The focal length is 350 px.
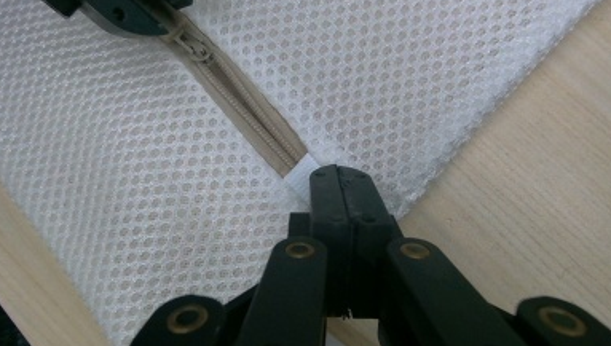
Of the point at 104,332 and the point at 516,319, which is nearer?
the point at 516,319

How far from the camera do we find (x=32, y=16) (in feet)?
0.419

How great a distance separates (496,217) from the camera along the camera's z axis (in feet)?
0.348

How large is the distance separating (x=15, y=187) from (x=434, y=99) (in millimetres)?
150

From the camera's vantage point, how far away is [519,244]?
0.344 feet

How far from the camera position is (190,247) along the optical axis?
113mm

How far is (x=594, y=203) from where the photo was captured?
10.4cm

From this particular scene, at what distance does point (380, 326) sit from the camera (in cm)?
7.2

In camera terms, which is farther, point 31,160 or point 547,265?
point 31,160

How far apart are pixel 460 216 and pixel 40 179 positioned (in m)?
0.144

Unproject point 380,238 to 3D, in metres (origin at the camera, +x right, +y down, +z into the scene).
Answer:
(0.015, 0.013, 0.071)

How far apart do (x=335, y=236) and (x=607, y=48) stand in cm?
10.8

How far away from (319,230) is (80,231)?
0.310 ft

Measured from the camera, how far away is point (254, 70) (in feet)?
0.380

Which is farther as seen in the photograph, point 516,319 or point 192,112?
point 192,112

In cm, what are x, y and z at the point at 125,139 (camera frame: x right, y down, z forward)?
(-6.2, -1.1, 11.9)

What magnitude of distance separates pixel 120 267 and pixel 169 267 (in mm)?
18

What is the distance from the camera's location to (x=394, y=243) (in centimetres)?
7.0

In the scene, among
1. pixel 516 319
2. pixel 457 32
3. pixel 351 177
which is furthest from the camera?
pixel 457 32

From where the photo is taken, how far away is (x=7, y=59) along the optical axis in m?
0.128

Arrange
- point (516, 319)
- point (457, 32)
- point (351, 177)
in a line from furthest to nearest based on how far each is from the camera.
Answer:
point (457, 32) > point (351, 177) > point (516, 319)

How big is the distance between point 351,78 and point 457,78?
1.29 inches

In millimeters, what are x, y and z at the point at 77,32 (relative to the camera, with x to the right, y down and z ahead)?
(-82, -51, 125)
